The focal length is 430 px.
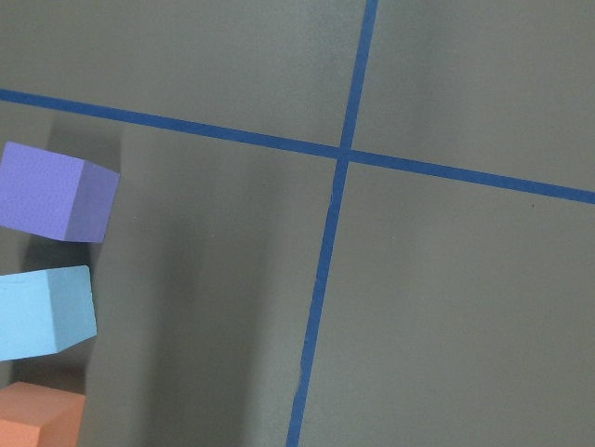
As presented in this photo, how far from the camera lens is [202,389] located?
0.36 meters

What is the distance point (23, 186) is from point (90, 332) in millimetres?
127

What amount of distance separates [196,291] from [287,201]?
0.11 meters

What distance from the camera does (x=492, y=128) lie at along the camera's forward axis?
36.7 centimetres

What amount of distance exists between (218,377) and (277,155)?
0.19 meters

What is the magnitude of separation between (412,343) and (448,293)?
0.05 meters

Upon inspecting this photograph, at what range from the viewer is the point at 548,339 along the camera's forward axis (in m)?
0.36

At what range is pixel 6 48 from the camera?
374mm

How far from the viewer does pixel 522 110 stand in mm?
368

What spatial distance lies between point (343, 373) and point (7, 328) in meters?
0.25

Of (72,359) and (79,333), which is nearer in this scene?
(79,333)

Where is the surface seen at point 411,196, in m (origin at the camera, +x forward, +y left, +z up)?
(0.366, -0.096, 0.021)

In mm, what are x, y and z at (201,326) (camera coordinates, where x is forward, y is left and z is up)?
(362, 82, -88)

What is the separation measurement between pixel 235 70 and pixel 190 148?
78 mm

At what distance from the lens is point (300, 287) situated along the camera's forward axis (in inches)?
14.30

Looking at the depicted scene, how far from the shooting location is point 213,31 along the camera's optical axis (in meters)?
0.37

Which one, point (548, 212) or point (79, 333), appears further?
point (548, 212)

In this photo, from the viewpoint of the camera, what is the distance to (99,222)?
35.2cm

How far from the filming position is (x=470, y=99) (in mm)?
369

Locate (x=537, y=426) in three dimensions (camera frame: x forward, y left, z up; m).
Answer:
(0.356, -0.199, -0.170)
